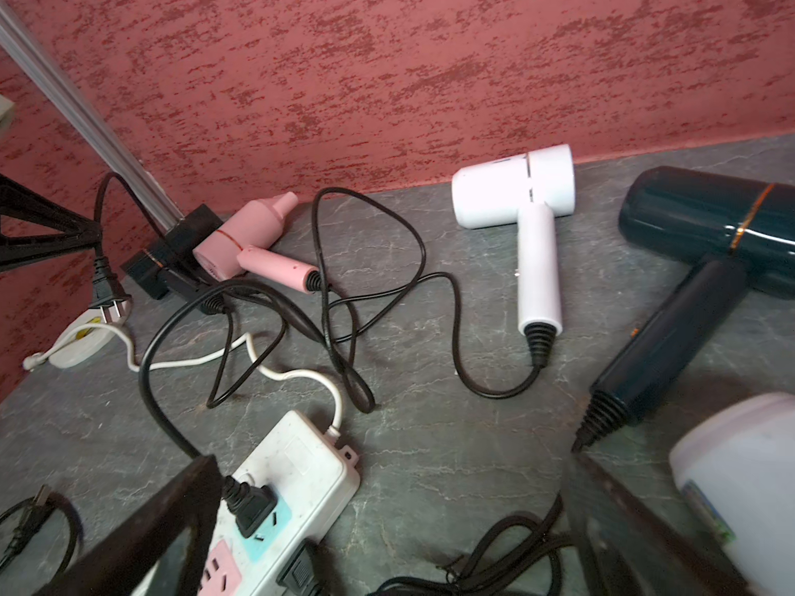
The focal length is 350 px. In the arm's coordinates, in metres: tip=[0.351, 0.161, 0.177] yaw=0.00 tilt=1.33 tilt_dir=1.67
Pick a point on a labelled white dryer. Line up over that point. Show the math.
Labelled white dryer: at (784, 492)
Going straight down, the gripper lands at: (491, 594)
Gap right in the image ≈ 0.131 m
Gap up in the image ≈ 0.016 m
Image right, in the arm's axes = (cos(yaw), sin(yaw)) = (cos(0.00), sin(0.00)) = (1.000, 0.000)
Image up, in the arm's axes = (-sin(yaw), cos(yaw)) = (0.000, 1.000)
Move = gap right × image right + gap up × image up = 0.131 × (1.000, 0.000) + 0.016 × (0.000, 1.000) = (0.131, 0.016) m
Target = tip + move = (0.351, 0.161) + (0.131, 0.016) = (0.482, 0.177) m
Distance to move = √(0.131² + 0.016²) = 0.132 m
Lined up before the move (within 0.02 m)? 0.132 ≥ 0.02, so no
